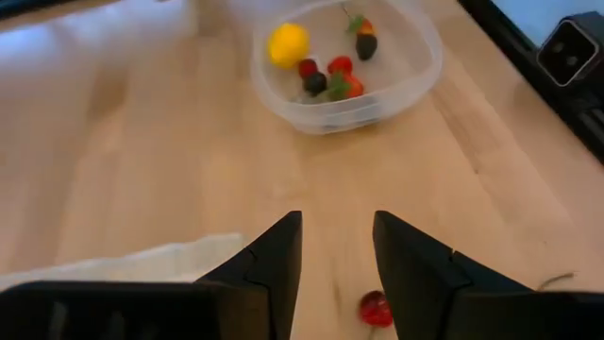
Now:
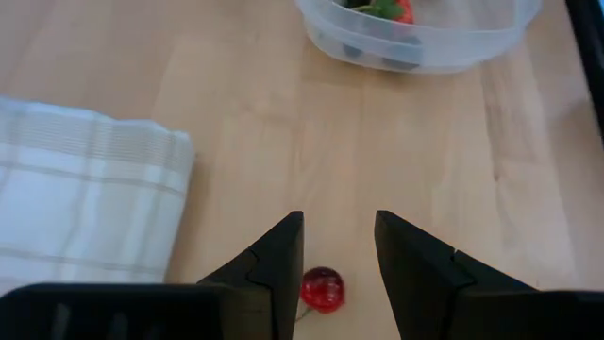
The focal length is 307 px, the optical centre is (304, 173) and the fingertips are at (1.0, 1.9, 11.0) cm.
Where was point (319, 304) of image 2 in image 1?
[379, 320]
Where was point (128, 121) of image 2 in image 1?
[197, 239]
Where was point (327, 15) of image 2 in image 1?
[303, 113]
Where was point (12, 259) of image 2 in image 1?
out of view
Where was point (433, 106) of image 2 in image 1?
[407, 136]
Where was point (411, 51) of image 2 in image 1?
[372, 109]
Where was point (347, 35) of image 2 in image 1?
[323, 119]
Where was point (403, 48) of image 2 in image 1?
[366, 109]
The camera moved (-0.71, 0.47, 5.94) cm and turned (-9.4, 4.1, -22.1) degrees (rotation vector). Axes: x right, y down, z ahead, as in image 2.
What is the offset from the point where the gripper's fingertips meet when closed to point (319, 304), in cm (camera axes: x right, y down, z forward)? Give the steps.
Same point in image 1: (379, 320)
Lens distortion: small
With the camera's turn undone = (379, 320) rotated by (9.4, -4.1, 22.1) degrees = (306, 274)
Parallax in y = 274 - 304 = -30 px
Pixels from centre = 274 - 173 = 101 px
Depth = (focal length × move down - pixels from centre × move ahead) / parallax = (307 × 0.47 - 101 × 5.94) / (-30) = (144.29 - 599.94) / (-30) = -455.65 / (-30) = 15.2 cm
Right of the camera = (x - centre x) × depth / focal length = (319 - 304) × 15.2 / 307 = 0.7 cm
Down from the camera = (y - centre y) × depth / focal length = (304 - 173) × 15.2 / 307 = 6.5 cm
From the fingertips = (right, down, depth) - fingertips = (0.7, 6.5, 15.2) - (1.0, 1.9, 11.0) = (-0.3, 4.6, 4.2) cm
Would closing now pinch that exact spot? no
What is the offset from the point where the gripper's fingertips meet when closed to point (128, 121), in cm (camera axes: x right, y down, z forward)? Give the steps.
Same point in image 1: (197, 239)
Lens distortion: small
With the camera's turn undone = (197, 239) rotated by (9.4, -4.1, 22.1) degrees = (166, 140)
Parallax in x = 166 - 128 = 38 px
Pixels from centre = 166 - 304 = -138 px
Depth = (focal length × move right - pixels from centre × move ahead) / parallax = (307 × (-0.71) - (-138) × 5.94) / 38 = (-217.97 - (-819.72)) / 38 = 601.75 / 38 = 15.8 cm
Right of the camera = (x - centre x) × depth / focal length = (128 - 304) × 15.8 / 307 = -9.1 cm
Down from the camera = (y - centre y) × depth / focal length = (121 - 173) × 15.8 / 307 = -2.7 cm
From the fingertips = (right, down, depth) - fingertips = (-9.1, -2.7, 15.8) - (1.0, 1.9, 11.0) = (-10.1, -4.6, 4.8) cm
Would closing now pinch that exact spot? no
